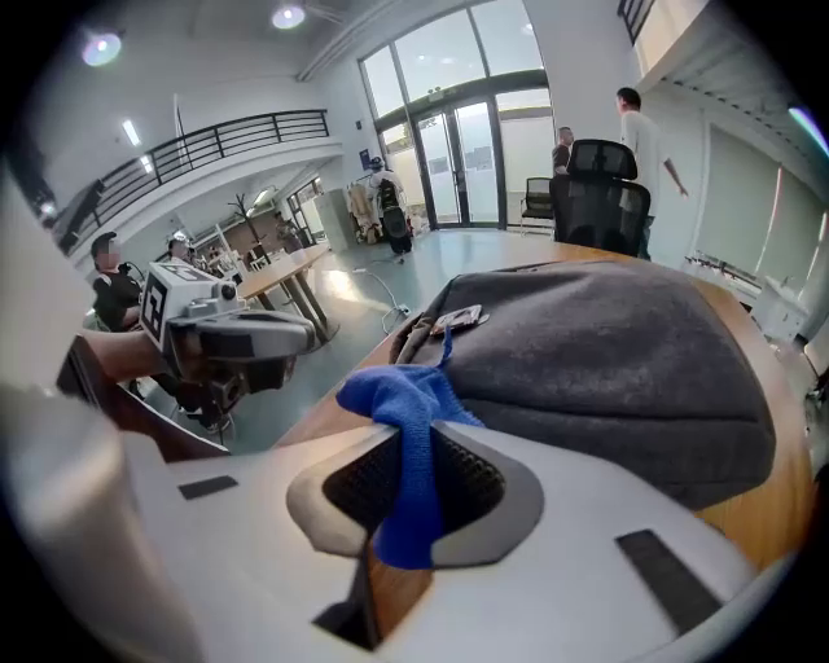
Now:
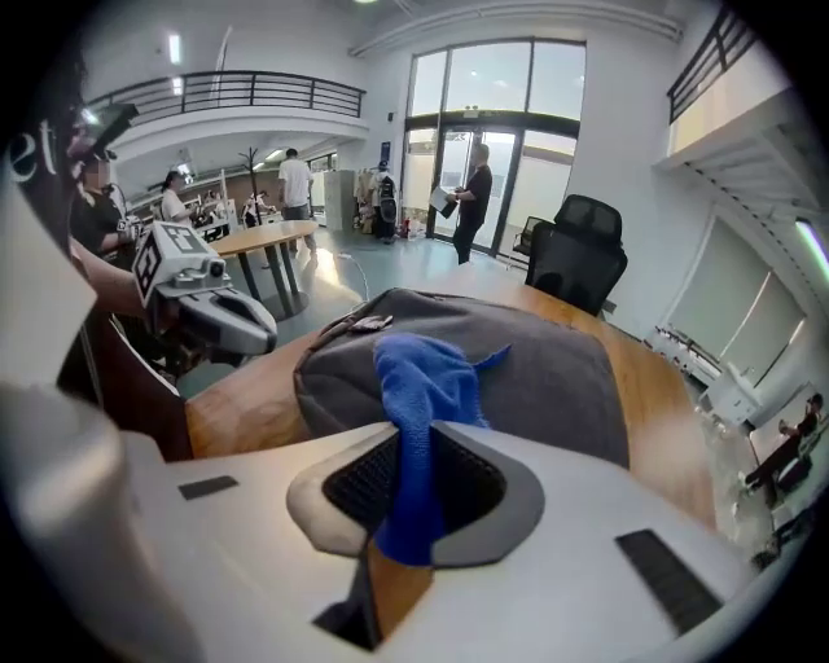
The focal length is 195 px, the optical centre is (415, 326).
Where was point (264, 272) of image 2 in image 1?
[288, 307]
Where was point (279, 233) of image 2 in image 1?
[291, 265]
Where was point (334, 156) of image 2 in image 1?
[318, 180]
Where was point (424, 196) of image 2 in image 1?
[416, 190]
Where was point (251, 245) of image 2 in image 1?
[268, 284]
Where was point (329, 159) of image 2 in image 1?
[314, 185]
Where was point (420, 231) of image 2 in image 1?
[423, 225]
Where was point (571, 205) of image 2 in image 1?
[579, 151]
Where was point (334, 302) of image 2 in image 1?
[364, 317]
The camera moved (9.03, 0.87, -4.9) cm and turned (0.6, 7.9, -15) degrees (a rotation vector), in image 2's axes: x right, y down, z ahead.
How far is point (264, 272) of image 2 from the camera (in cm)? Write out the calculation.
Match in image 1: (288, 307)
Lens distortion: too large to triangulate
Estimated depth ≈ 244.8 cm
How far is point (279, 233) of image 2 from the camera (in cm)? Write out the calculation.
Match in image 1: (291, 265)
Lens distortion: too large to triangulate
Estimated depth ≈ 128.5 cm
